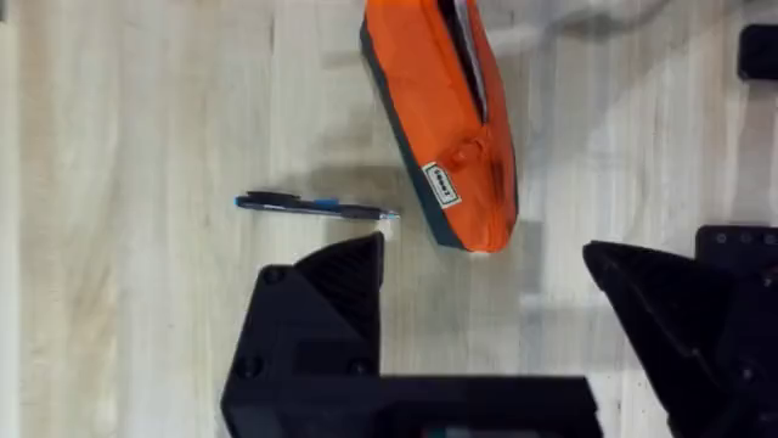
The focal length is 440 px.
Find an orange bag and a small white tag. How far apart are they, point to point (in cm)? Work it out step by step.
Orange bag: at (426, 44), depth ≈ 30.4 cm
Small white tag: at (439, 178), depth ≈ 34.6 cm
Gap across the image ≈ 8.9 cm
Depth gap = 34.6 - 30.4 = 4.2 cm
Total distance = sqrt(gap across the image^2 + depth gap^2) = sqrt(8.9^2 + 4.2^2) = 9.8 cm
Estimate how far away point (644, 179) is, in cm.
39.0
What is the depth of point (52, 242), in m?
0.403
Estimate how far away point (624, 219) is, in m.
0.391
